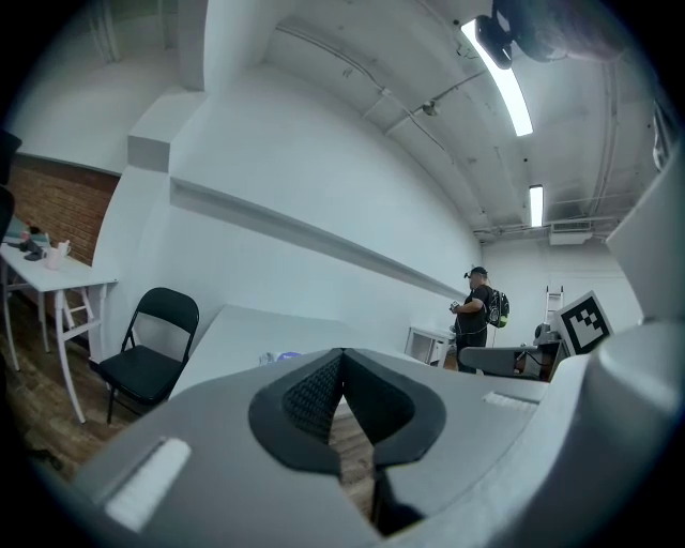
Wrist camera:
how far away is the spot at pixel (362, 300) from the camera in this shot -> Approximately 1.58 metres.
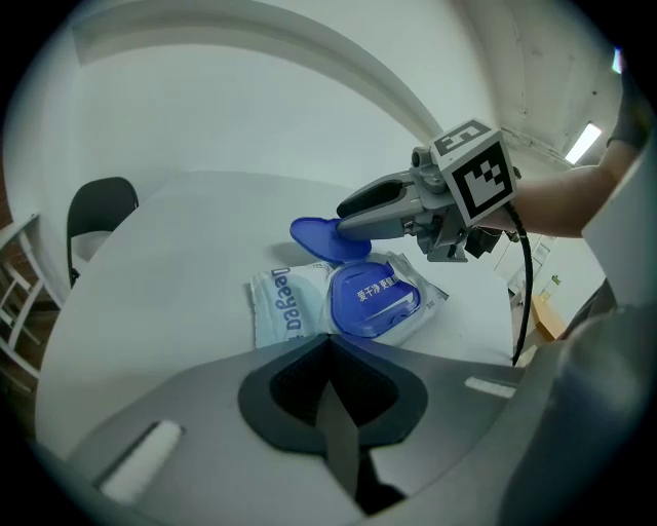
how far away is the spot at pixel (214, 288) from the camera in this shot -> Approximately 0.12 metres.
